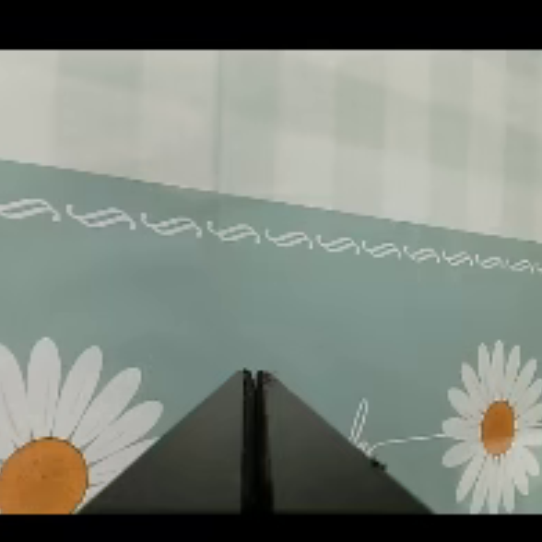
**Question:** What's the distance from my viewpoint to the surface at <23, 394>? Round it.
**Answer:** approx. 27 cm

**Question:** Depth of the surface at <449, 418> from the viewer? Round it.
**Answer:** approx. 43 cm

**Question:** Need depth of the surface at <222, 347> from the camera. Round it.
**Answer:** approx. 33 cm

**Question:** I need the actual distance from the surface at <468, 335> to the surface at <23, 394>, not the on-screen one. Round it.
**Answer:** approx. 29 cm

